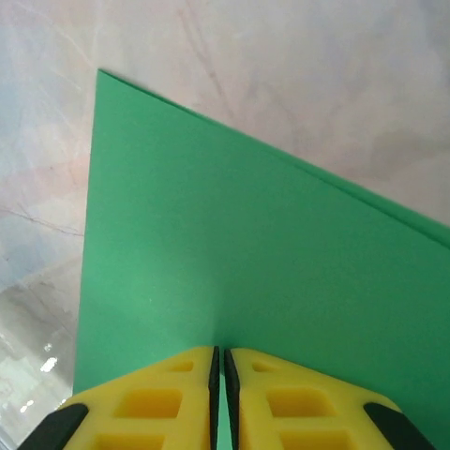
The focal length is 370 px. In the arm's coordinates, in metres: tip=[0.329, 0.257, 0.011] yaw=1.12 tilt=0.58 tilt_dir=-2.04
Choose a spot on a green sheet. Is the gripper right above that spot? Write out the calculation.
Green sheet: at (226, 243)
Going straight down, the gripper lands at: (227, 361)
Gap right in the image ≈ 0.001 m
Gap up in the image ≈ 0.035 m
Image right, in the arm's axes = (cos(yaw), sin(yaw)) = (cos(1.12), sin(1.12)) = (0.436, 0.900)
Image up, in the arm's axes = (-sin(yaw), cos(yaw)) = (-0.900, 0.436)
Move = gap right · image right + gap up · image up = 0.001 · (0.436, 0.900) + 0.035 · (-0.900, 0.436) = (-0.031, 0.016) m
Goal = tip + move = (0.329, 0.257) + (-0.031, 0.016) = (0.298, 0.273) m
Distance to move = √((-0.031)² + 0.016²) = 0.035 m
Lined up (within 0.02 m)? 0.035 ≥ 0.02, so no
